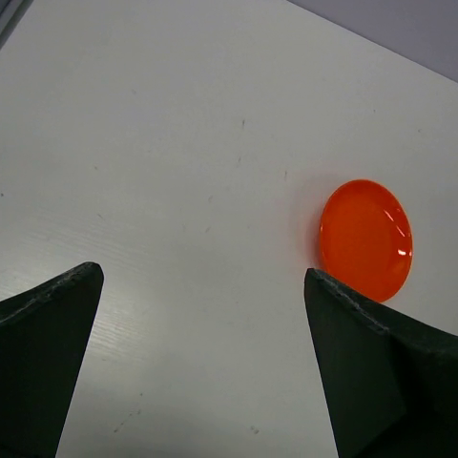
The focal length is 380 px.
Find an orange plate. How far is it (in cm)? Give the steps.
Pixel: (364, 228)
Edges: (323, 210), (411, 264)
Apparent span = sqrt((411 - 323)^2 + (264 - 210)^2) = 103 px
Actual span ≈ 13.5 cm
Depth = focal length * actual span / apparent span = 380 * 13.5 / 103 = 49.8 cm
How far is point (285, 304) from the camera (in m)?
0.418
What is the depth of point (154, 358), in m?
0.361
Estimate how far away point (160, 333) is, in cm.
37.1
